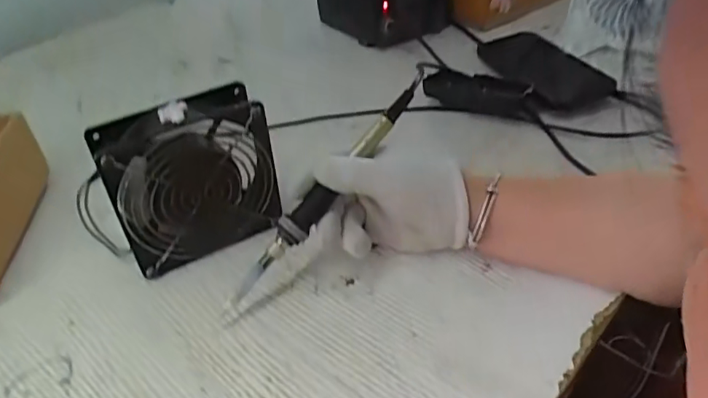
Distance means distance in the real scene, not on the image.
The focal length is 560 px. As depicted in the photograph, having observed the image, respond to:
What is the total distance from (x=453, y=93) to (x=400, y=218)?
228mm

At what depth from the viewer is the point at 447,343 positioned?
0.379 m

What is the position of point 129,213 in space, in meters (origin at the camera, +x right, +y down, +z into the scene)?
(-0.154, 0.010, 0.384)

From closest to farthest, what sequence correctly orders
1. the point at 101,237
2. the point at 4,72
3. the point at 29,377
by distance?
1. the point at 29,377
2. the point at 101,237
3. the point at 4,72

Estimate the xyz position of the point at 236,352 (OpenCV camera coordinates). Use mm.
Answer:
(-79, 103, 375)

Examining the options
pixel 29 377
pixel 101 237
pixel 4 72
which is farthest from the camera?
pixel 4 72

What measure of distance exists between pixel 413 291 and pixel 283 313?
95 millimetres

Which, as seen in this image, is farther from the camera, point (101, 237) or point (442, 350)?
point (101, 237)

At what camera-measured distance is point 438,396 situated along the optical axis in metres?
0.351

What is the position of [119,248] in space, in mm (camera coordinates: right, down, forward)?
(-183, 38, 437)

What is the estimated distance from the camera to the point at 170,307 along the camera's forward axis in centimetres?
40.6

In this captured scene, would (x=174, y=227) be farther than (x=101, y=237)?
No

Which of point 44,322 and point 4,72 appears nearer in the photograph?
point 44,322

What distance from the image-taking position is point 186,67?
0.634 m

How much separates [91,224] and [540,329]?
36.3 cm

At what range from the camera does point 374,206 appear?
15.98 inches

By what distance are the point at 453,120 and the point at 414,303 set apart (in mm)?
247

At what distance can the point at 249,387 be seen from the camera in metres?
0.357

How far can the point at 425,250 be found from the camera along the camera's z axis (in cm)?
42.9

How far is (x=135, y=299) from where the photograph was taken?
410 millimetres

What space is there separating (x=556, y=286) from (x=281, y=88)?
1.982 ft

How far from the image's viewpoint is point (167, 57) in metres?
0.624

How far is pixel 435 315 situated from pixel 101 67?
485 millimetres
